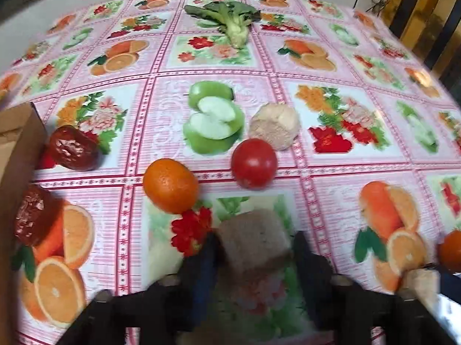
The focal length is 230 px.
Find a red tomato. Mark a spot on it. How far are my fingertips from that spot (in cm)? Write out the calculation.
Where the fingertips would meet: pixel (254, 238), depth ~ 13.1 cm
Red tomato: pixel (254, 163), depth ~ 13.4 cm
Forward = object depth - fingertip depth = 13.4 - 13.1 = 0.3 cm
Right of the fingertips ~ 0.0 cm
Down from the fingertips ~ -4.3 cm
Straight-line distance = sqrt(forward**2 + right**2 + down**2) = sqrt(0.3**2 + 0.0**2 + (-4.3)**2) = 4.3 cm
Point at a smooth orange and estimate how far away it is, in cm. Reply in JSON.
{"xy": [172, 187], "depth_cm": 11.4}
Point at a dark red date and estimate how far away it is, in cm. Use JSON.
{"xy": [73, 150], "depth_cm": 12.1}
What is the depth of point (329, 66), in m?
0.26
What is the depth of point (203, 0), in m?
0.34
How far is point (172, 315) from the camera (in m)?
0.06
